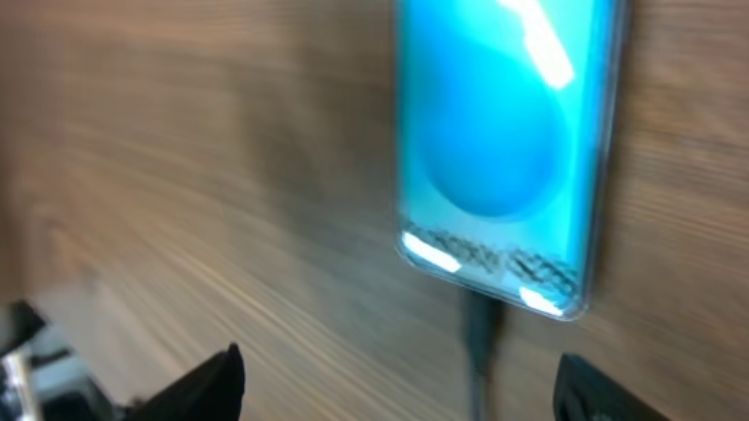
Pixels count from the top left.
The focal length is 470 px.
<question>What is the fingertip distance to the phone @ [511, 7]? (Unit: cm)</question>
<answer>About 10.0 cm</answer>
